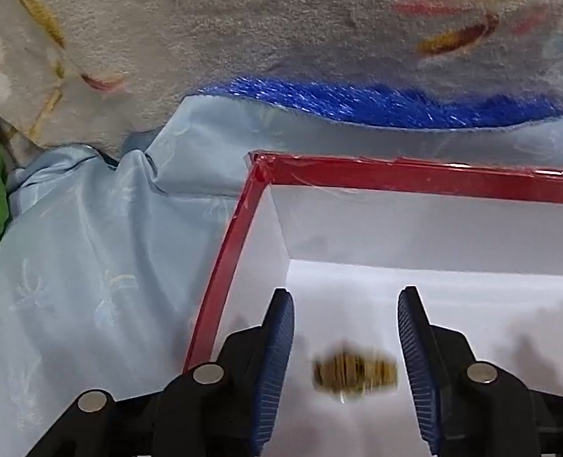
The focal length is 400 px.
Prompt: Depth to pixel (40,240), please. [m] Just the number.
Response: 0.285

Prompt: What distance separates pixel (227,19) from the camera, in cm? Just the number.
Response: 23.1

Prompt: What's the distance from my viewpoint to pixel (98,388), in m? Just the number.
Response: 0.215

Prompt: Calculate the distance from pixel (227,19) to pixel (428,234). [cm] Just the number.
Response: 18.1

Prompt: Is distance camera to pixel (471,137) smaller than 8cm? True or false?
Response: False.

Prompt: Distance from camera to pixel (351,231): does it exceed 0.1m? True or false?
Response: True.

